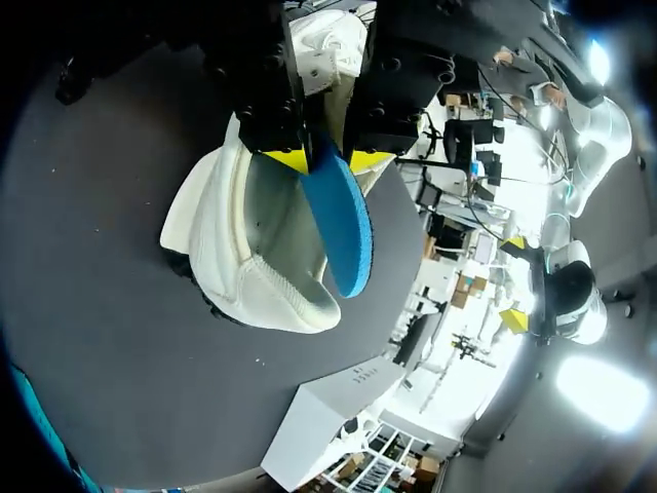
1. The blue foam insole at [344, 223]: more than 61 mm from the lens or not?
yes
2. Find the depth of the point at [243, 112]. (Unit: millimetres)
63 mm
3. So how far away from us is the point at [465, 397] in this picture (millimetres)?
2943 mm
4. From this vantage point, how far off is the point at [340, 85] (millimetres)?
98 mm
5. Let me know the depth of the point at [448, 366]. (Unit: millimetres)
2915 mm
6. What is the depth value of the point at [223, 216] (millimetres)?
87 mm
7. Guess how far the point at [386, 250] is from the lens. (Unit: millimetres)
410 mm
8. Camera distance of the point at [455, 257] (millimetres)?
3648 mm
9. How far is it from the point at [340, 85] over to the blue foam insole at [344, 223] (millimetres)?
83 mm
